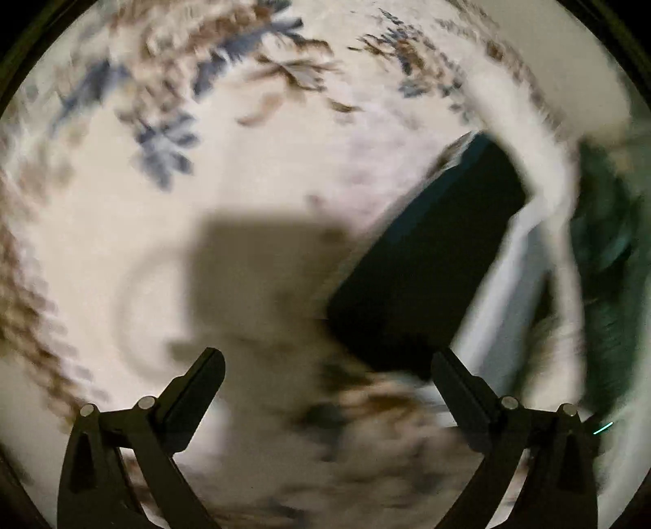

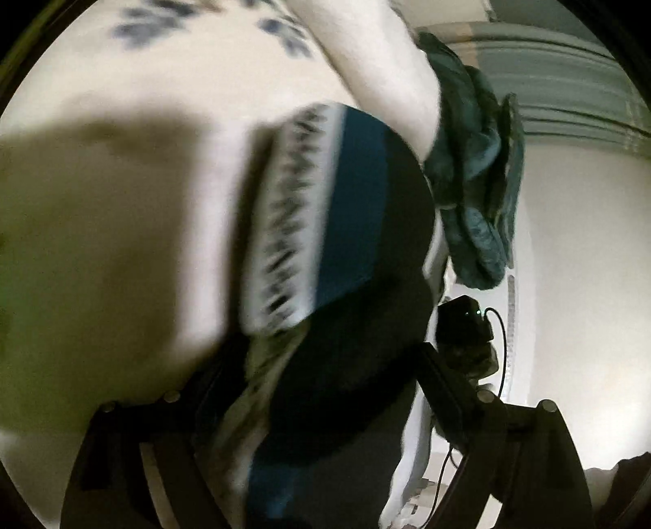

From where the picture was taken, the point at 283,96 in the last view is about 122 mm away.
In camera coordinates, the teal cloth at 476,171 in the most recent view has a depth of 446 mm.
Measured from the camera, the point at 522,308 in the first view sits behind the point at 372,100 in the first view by 45 mm.
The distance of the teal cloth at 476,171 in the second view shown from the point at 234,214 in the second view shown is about 548 mm.
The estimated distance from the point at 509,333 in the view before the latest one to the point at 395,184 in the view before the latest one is 238 mm.
